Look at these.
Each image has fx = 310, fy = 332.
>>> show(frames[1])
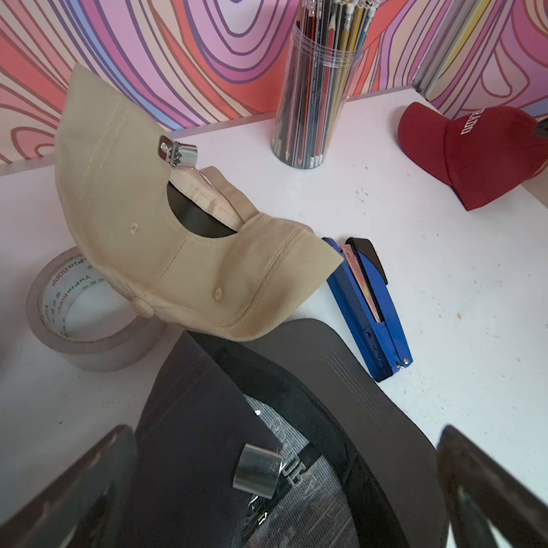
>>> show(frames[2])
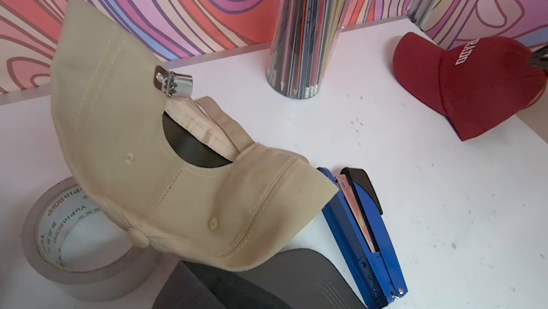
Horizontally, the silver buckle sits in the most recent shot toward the left.
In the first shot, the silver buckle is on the left.
